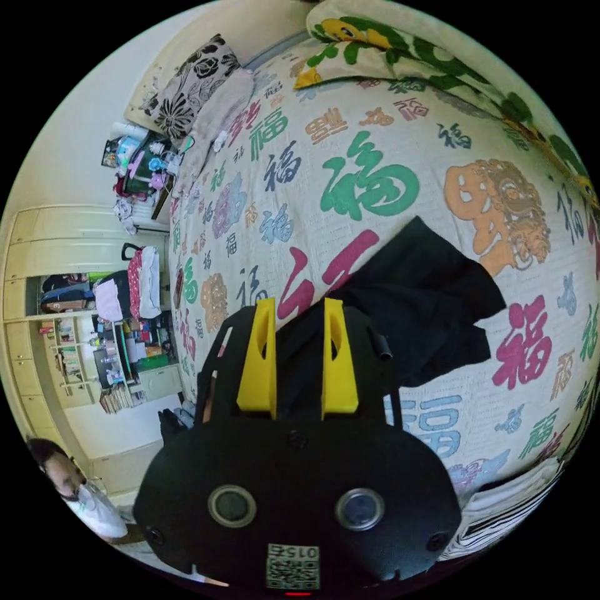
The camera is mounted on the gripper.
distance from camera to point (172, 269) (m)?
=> About 0.672 m.
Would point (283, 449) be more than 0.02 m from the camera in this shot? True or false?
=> True.
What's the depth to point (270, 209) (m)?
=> About 0.294 m.
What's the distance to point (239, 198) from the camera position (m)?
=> About 0.352 m.
